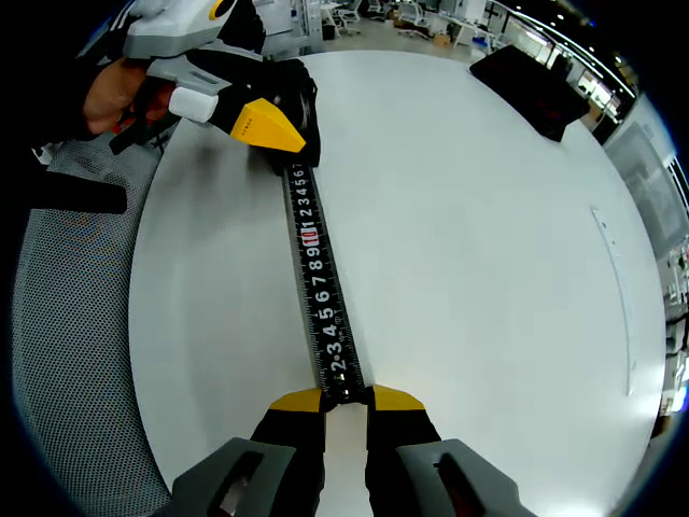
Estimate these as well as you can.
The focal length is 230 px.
* **which nearer point (492, 252) vs the blade near (323, 311):** blade near (323, 311)
* **the case near (282, 99) distance to camera (centimeters):** 12.5
* **point (305, 111)/point (435, 151) farther from lens:** point (435, 151)
* **point (407, 185) distance to camera (centimeters):** 17.2
* **distance from camera to point (226, 138) (centimeters):** 20.5
* **point (490, 395) z distance from camera (centimeters):** 12.2
* **point (183, 177) distance to camera (centimeters):** 18.9
